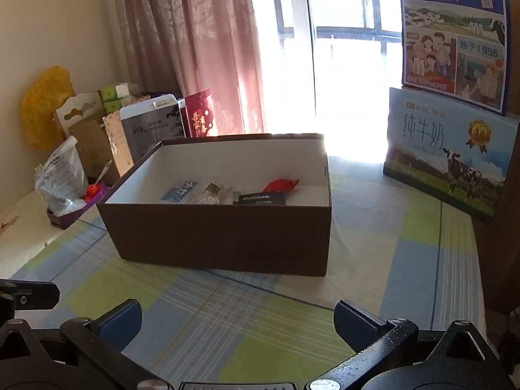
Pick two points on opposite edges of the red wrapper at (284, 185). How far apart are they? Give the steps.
Actual size ≈ 5.8 cm
Edges: (266, 184), (295, 186)
Apparent size = √((295 − 266)² + (186 − 184)²) = 29 px
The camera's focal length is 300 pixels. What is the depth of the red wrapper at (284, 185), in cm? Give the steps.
Depth = focal length × actual size / apparent size = 300 × 5.8 / 29 = 60.0 cm
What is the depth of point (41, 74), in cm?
128.5
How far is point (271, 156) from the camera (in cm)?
56.1
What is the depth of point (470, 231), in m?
0.412
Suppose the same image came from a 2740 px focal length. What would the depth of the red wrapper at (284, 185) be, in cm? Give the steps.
Depth = focal length × actual size / apparent size = 2740 × 5.8 / 29 = 548.0 cm
